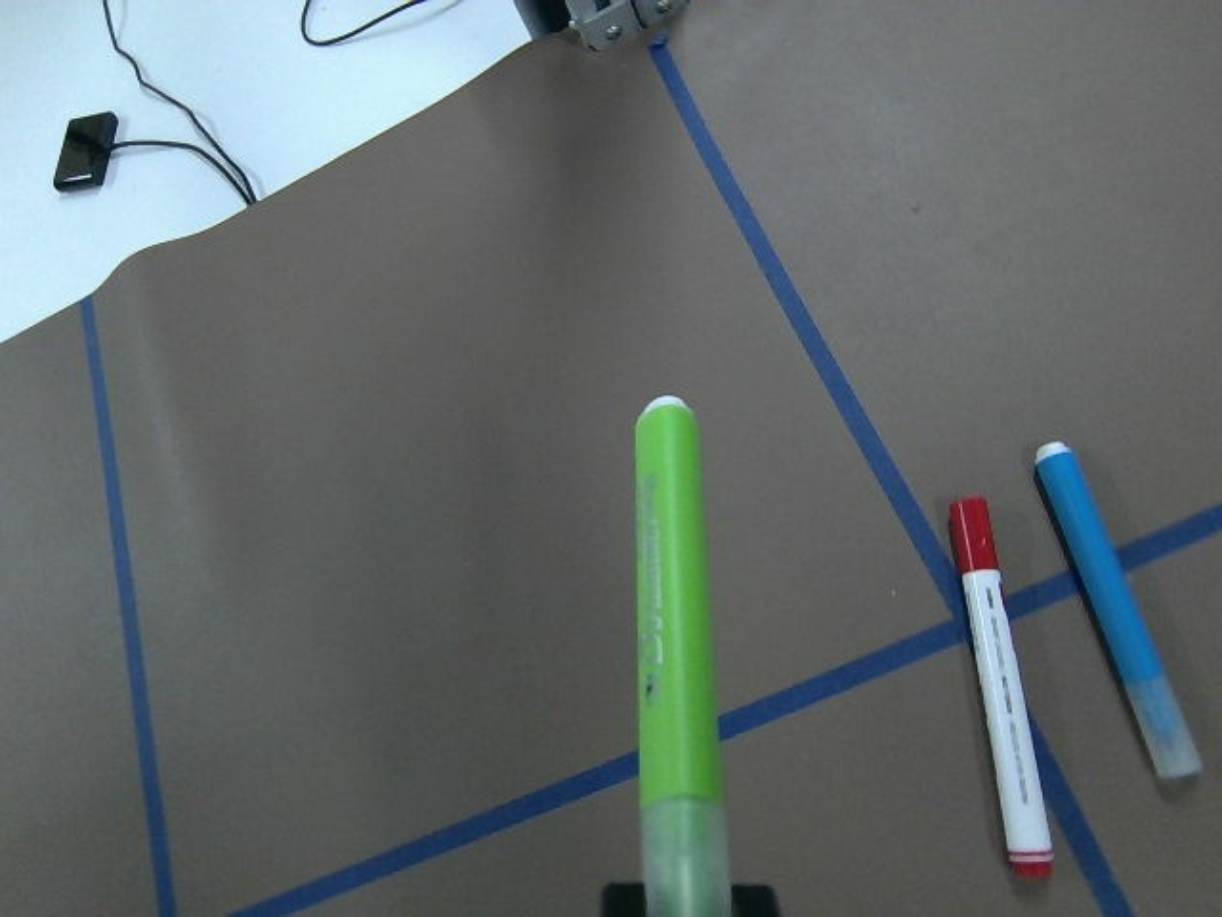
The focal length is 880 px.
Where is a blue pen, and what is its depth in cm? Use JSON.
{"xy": [1165, 730], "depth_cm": 33.1}
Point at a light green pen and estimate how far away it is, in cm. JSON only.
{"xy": [684, 849], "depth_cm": 13.7}
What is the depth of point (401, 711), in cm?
42.8
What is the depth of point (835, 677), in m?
0.378
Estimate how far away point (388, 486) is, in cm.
47.0
